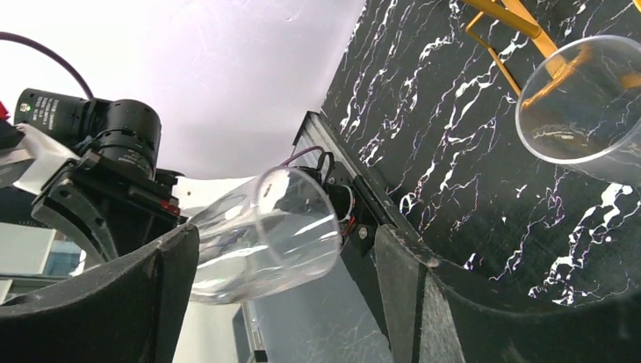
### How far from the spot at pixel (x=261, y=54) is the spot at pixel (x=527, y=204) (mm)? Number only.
581

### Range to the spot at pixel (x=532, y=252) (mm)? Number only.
380

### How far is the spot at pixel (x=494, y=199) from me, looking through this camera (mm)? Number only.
427

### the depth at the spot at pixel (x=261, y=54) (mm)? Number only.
776

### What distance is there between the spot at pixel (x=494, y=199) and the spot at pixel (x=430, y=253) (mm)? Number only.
360

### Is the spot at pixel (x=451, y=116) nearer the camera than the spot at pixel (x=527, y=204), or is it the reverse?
spot at pixel (x=527, y=204)

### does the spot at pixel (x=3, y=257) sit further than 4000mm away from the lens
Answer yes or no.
no

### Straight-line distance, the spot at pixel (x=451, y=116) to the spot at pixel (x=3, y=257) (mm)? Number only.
3377

